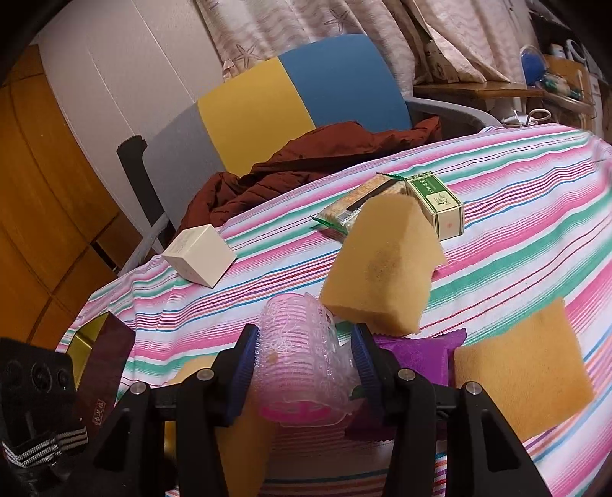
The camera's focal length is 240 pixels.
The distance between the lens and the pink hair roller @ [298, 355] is 9cm.
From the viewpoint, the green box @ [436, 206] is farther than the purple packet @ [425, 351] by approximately 7cm.
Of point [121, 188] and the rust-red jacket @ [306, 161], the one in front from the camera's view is the rust-red jacket @ [306, 161].
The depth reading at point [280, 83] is 66cm.
